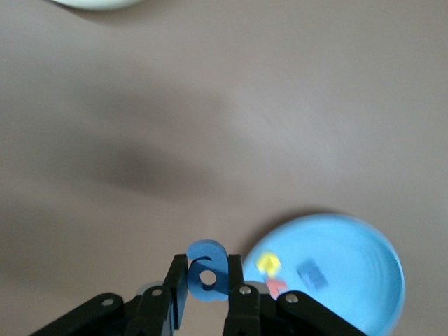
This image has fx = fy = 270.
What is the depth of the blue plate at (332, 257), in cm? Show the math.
Actual span ≈ 17.5 cm
Edge pixels: (263, 237), (404, 293)
Apparent span = √((404 − 263)² + (293 − 237)²) = 152 px
Depth = focal length × actual span / apparent span = 270 × 17.5 / 152 = 31.1 cm
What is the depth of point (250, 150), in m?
0.299
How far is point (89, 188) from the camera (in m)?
0.300
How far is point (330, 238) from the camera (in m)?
0.320
